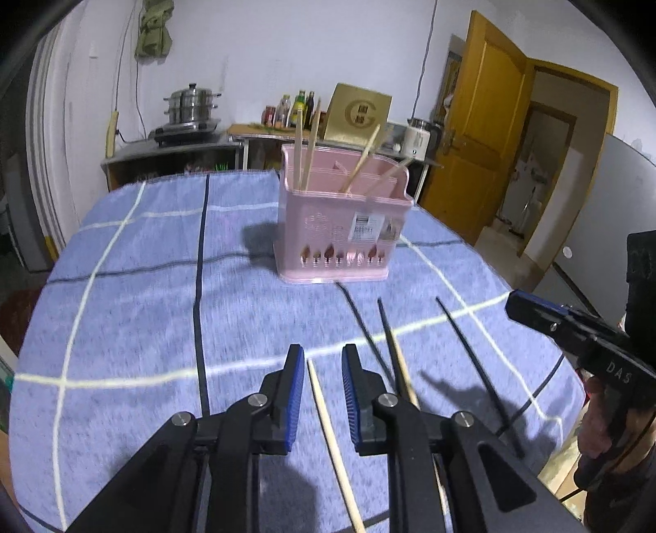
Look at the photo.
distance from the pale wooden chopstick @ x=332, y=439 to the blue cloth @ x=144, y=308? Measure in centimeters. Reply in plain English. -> I'd say 22.4 cm.
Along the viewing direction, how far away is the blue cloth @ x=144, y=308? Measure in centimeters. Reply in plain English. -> 21.6 cm, roughly.
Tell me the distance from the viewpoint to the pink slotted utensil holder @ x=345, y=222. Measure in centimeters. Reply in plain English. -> I'd say 26.1 cm.
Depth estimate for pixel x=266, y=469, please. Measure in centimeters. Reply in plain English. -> The depth is 14.0 cm.
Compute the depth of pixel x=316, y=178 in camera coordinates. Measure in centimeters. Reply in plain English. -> Estimated at 26.3 cm.
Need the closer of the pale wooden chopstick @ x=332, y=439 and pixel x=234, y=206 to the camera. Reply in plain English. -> It's the pale wooden chopstick @ x=332, y=439.
